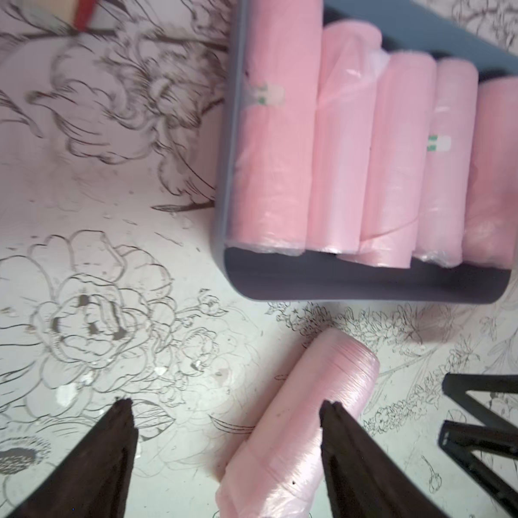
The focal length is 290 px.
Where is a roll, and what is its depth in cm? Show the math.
Pixel: (274, 160)
Endpoints: (240, 121), (314, 128)
Size in the image = √((314 - 240)² + (128 - 121)²) = 74 px
True size ≈ 4.1 cm
Distance = focal length × true size / size in the image = 290 × 4.1 / 74 = 16.1 cm
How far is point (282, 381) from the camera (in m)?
0.227
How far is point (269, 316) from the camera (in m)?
0.217
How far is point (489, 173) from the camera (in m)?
0.219
